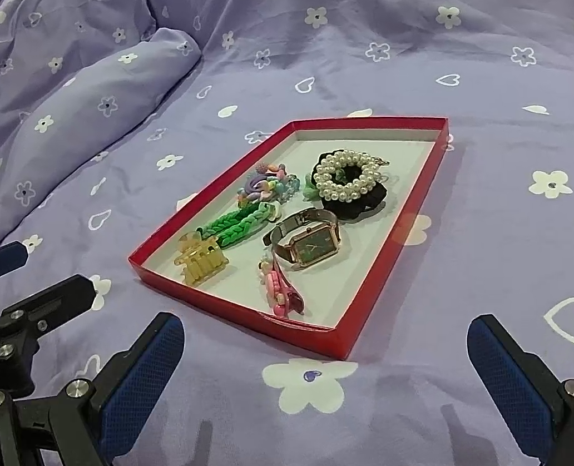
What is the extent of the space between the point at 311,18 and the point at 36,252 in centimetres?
59.9

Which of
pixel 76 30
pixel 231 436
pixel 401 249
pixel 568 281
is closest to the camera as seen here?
pixel 231 436

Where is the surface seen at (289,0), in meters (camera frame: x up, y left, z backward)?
(0.442, 0.006, -0.545)

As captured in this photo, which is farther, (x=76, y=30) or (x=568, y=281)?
(x=76, y=30)

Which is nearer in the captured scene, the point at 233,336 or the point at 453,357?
the point at 453,357

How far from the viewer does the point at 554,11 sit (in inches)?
13.09

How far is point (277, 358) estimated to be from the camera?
0.173 m

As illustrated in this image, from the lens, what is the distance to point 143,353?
89mm

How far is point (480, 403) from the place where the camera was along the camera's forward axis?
12.2cm

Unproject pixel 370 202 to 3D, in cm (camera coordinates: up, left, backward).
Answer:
(2.5, -6.8, -27.2)

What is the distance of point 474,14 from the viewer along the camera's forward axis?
41.2 centimetres

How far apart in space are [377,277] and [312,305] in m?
0.046

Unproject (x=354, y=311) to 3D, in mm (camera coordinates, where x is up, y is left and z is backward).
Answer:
(-43, -35, -178)

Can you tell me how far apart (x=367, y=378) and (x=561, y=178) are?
256 mm

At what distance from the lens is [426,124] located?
346mm

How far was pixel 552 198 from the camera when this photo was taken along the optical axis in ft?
0.730

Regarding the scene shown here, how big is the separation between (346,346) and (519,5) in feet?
1.905

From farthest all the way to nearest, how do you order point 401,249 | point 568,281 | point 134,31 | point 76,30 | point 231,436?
point 134,31 → point 76,30 → point 401,249 → point 568,281 → point 231,436

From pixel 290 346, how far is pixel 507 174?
24.6 centimetres

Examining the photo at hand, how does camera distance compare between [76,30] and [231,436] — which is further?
[76,30]

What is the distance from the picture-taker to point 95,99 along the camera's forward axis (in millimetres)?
589

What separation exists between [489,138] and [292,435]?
34.0 centimetres

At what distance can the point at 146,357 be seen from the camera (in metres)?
0.089
